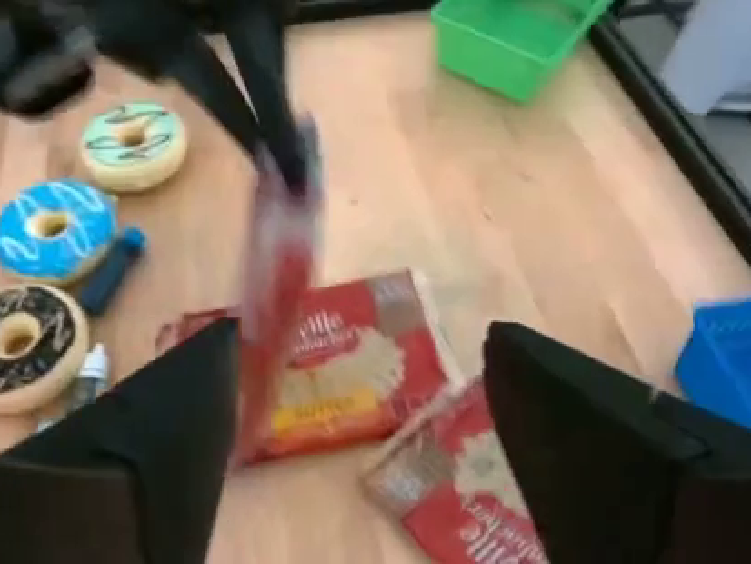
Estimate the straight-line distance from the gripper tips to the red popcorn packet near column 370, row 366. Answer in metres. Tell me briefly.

Roughly 0.256 m.

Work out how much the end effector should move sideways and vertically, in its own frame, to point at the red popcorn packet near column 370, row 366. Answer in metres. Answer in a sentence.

Shift 0.030 m right and 0.142 m down.

